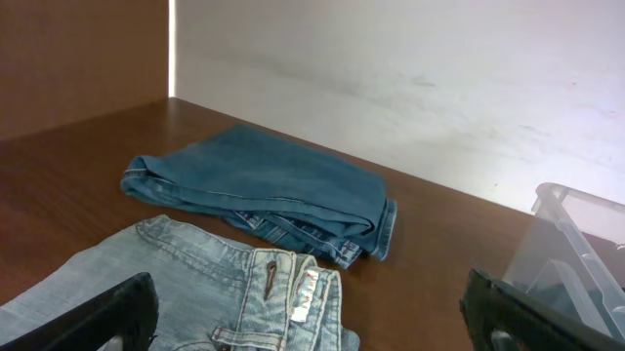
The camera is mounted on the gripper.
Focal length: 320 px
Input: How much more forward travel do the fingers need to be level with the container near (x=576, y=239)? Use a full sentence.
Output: Projected onto the approach axis, the distance from the fingertips to the container near (x=576, y=239) comes to 5.2 inches.
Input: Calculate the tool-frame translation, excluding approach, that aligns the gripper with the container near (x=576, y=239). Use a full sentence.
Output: Aligning the claw with the container near (x=576, y=239) in the end effector's frame takes 8.3 inches right and 3.3 inches down.
